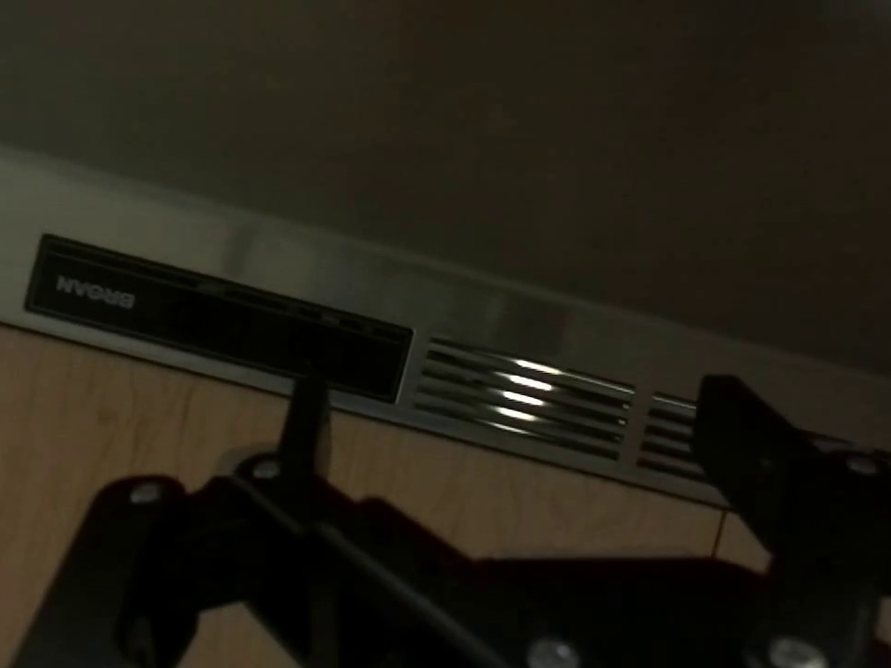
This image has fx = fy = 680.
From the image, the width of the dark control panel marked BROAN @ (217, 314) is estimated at 2.9 centimetres.
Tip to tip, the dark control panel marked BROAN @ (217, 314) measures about 14.5 centimetres.
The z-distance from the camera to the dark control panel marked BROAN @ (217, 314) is 25.8 centimetres.
